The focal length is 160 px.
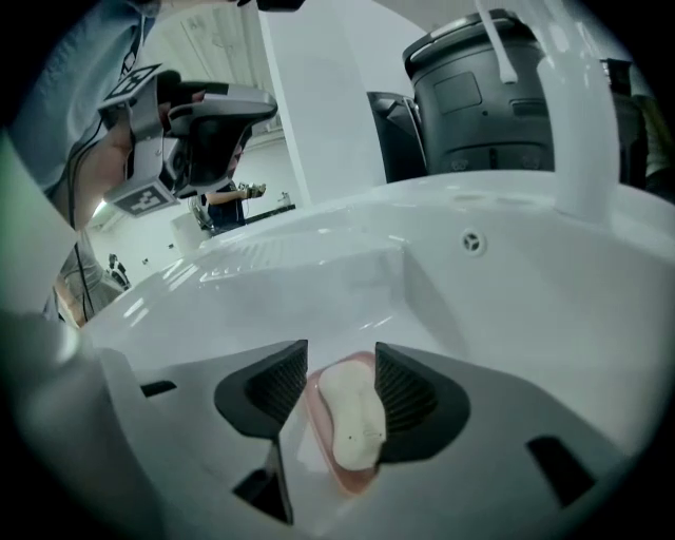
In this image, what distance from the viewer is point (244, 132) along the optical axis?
0.119 meters

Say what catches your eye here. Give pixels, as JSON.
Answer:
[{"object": "pink soap dish", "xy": [350, 482]}, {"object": "sink", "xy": [506, 307]}]

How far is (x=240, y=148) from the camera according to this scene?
5.13 inches
